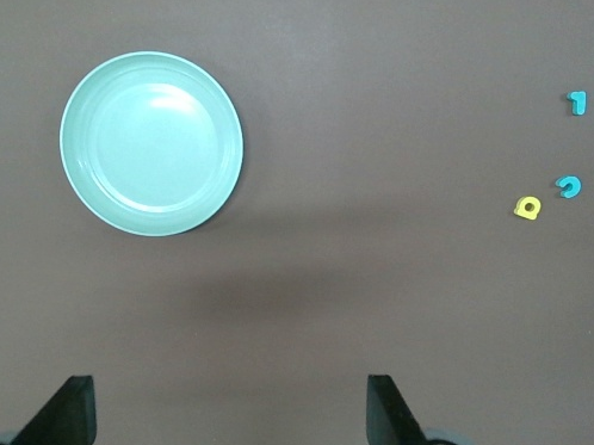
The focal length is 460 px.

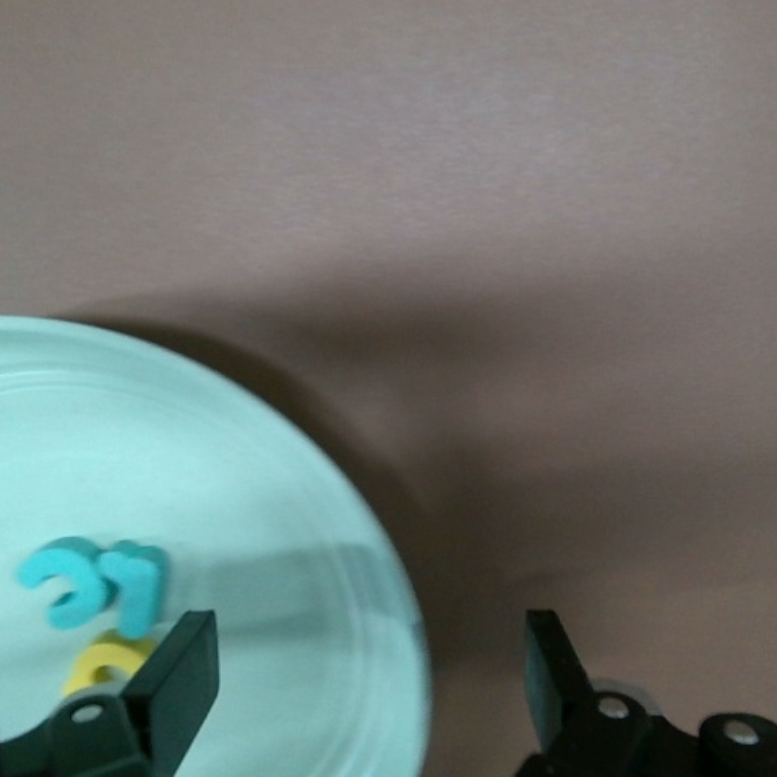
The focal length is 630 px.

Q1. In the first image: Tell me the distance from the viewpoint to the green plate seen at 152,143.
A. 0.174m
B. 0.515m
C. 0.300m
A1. B

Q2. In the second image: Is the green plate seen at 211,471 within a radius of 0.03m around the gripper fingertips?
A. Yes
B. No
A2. B

